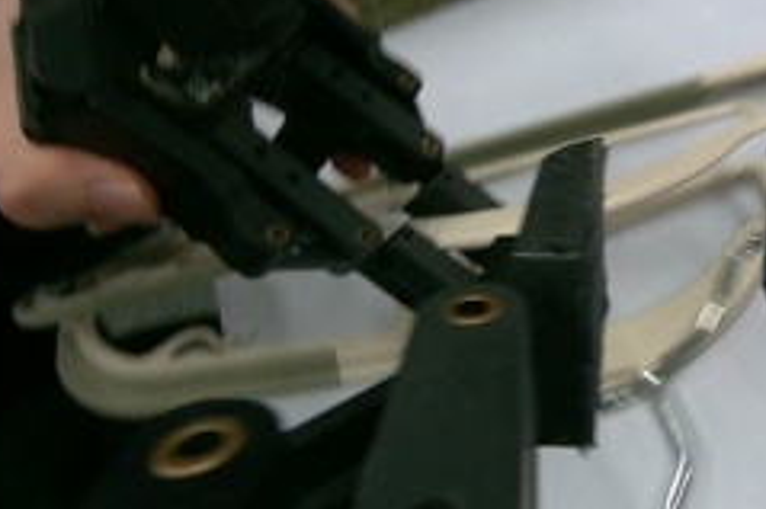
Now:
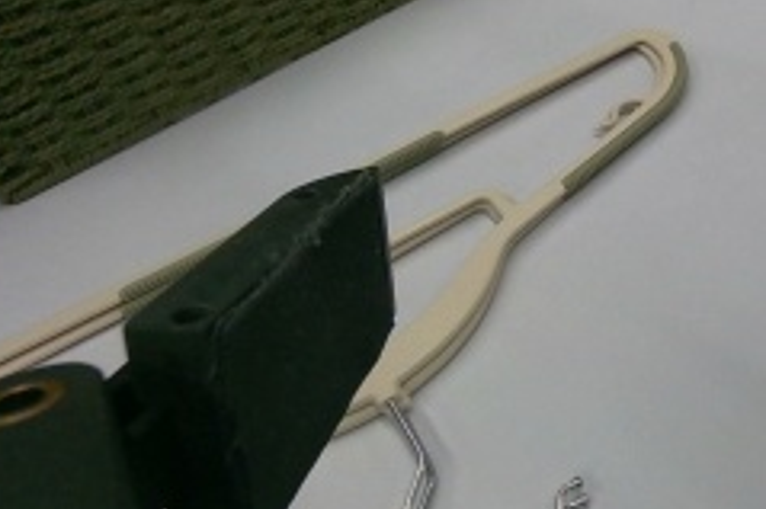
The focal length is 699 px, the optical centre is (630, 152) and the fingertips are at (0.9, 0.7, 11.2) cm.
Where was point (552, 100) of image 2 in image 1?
out of view
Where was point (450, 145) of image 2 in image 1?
[707, 101]
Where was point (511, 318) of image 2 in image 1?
out of view
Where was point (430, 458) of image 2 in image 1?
[689, 449]
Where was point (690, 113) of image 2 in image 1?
out of view
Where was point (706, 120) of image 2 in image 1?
out of view
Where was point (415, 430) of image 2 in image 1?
[673, 411]
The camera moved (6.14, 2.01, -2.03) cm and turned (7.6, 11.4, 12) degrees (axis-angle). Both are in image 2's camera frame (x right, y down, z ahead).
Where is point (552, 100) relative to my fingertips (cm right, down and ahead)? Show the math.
In image 1: out of view, so can't triangulate
Estimated depth ≈ 36.8 cm
Right of the camera = (x - centre x) * depth / focal length = (552 - 630) * 36.8 / 699 = -4.1 cm
Down from the camera = (y - centre y) * depth / focal length = (100 - 152) * 36.8 / 699 = -2.7 cm
Offset = (right, down, depth) - fingertips = (-4.1, -2.7, 36.8) - (0.9, 0.7, 11.2) = (-5.0, -3.4, 25.6) cm
Between the fingers? no
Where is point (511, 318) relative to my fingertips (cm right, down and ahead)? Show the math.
In image 1: out of view, so can't triangulate
Estimated depth ≈ 26.1 cm
Right of the camera = (x - centre x) * depth / focal length = (511 - 630) * 26.1 / 699 = -4.4 cm
Down from the camera = (y - centre y) * depth / focal length = (318 - 152) * 26.1 / 699 = 6.2 cm
Offset = (right, down, depth) - fingertips = (-4.4, 6.2, 26.1) - (0.9, 0.7, 11.2) = (-5.3, 5.5, 14.9) cm
Between the fingers? no
